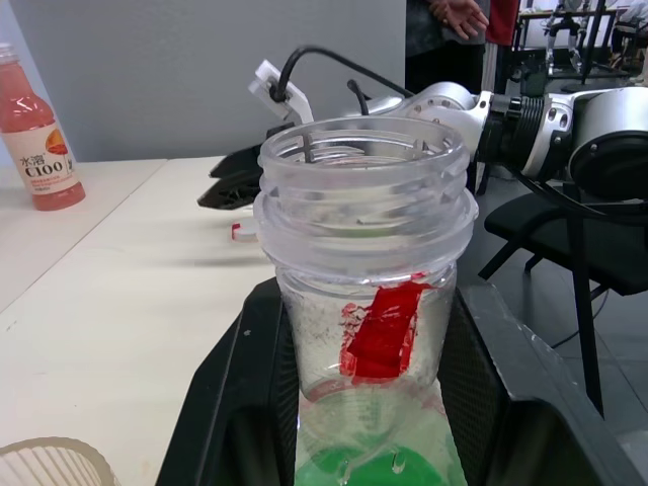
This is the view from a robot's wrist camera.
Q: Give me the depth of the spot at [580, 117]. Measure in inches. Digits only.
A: 11.7
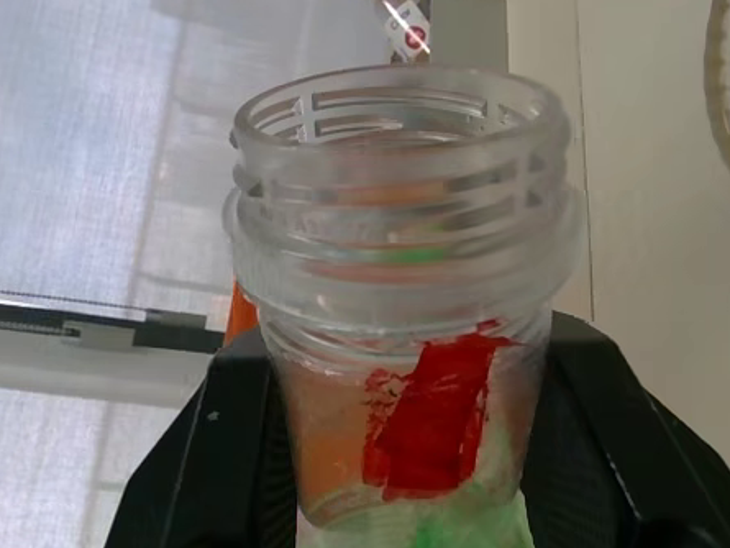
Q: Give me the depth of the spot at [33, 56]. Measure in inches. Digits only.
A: 30.4
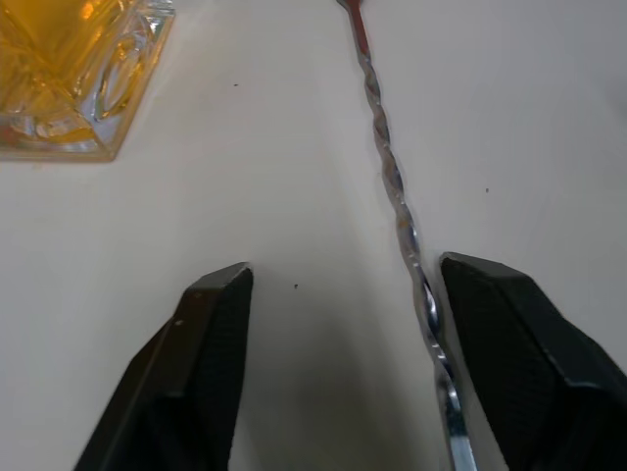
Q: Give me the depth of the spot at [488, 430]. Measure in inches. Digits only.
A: 2.9
